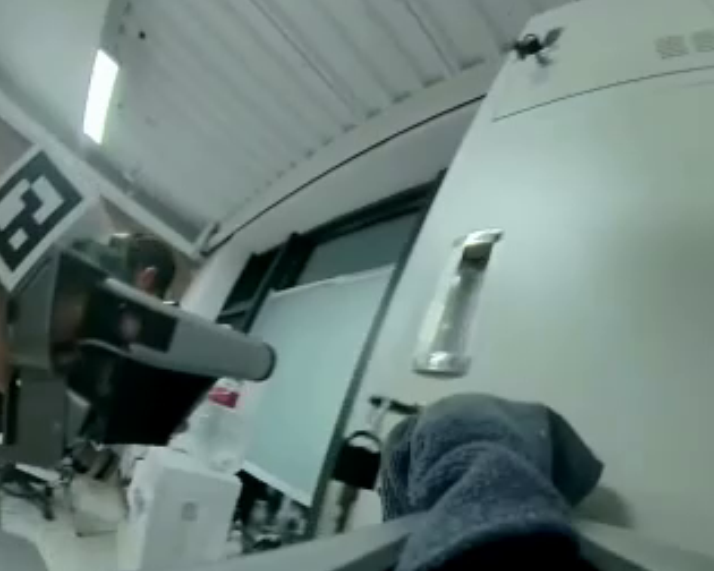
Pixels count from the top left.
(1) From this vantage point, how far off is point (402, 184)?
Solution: about 2.213 m
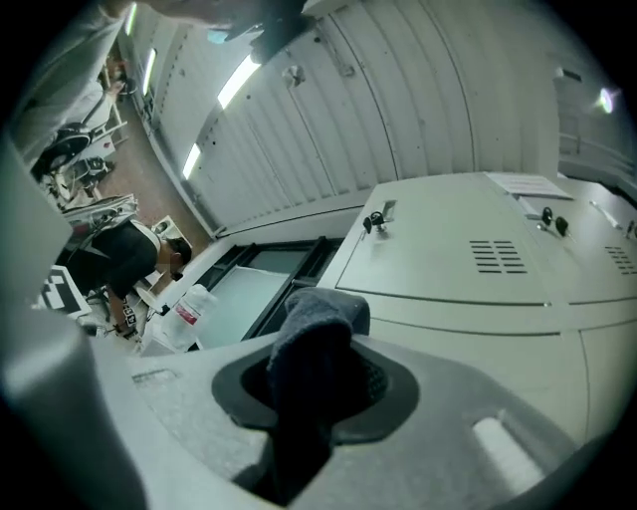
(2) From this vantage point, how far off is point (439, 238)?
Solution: about 0.189 m
